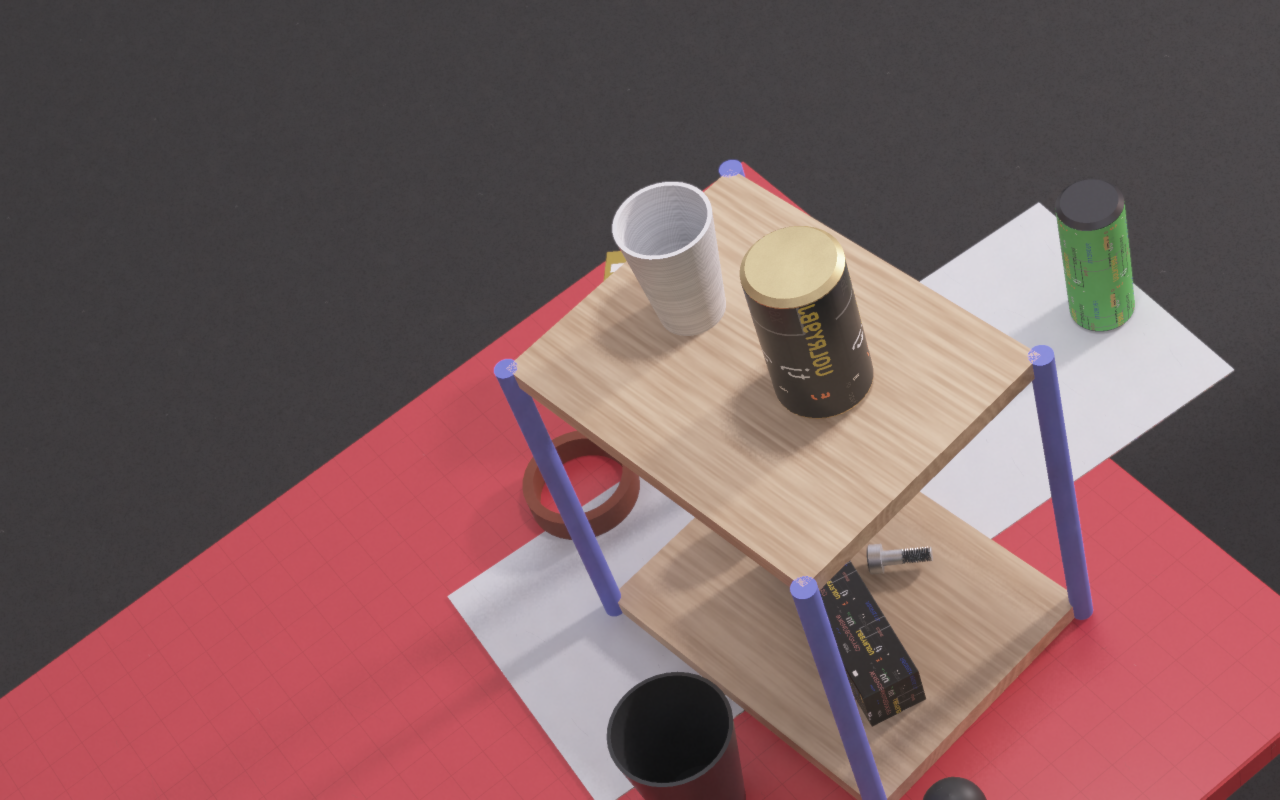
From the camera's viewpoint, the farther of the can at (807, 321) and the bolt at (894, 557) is the bolt.
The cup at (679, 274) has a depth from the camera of 1.48 m.
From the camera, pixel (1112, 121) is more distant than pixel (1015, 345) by 1.35 m.
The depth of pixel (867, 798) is 1.59 m.
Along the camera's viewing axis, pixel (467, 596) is 1.84 m out.
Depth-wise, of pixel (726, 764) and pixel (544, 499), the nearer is pixel (726, 764).
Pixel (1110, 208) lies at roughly 1.75 m from the camera.
